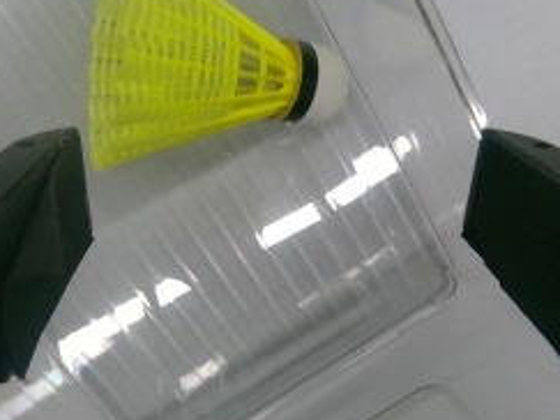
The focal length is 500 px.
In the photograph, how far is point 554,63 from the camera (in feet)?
0.654

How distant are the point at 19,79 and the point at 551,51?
0.199 metres

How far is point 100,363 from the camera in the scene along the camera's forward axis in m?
0.197

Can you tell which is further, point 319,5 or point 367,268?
point 367,268

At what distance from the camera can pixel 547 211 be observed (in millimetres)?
87

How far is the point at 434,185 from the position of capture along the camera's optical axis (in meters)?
0.204

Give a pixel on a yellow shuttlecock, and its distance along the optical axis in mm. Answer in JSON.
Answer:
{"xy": [206, 86], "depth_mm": 132}

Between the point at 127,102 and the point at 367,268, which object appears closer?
the point at 127,102

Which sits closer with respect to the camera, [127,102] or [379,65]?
[127,102]

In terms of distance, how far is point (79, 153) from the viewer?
100mm

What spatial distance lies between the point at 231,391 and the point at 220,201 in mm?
82

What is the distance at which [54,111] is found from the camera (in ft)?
0.552

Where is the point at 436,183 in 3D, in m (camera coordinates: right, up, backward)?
(0.063, 0.011, -0.204)

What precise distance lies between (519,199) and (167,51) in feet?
0.285

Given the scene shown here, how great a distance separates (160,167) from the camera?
181 millimetres

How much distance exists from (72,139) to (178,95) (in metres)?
0.039

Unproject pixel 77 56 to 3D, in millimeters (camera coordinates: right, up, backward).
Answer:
(-69, 52, -165)

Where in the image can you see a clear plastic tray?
[286, 375]

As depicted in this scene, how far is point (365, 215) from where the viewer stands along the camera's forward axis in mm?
201
